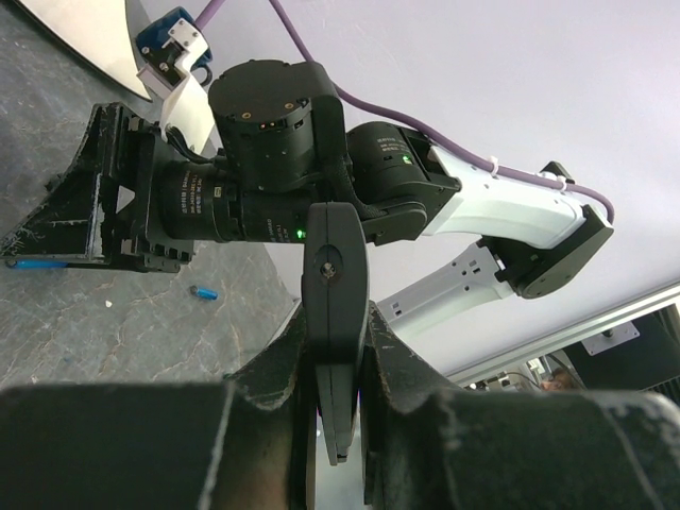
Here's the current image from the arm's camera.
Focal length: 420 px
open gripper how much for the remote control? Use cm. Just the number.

1.2

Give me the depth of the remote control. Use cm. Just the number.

8.6

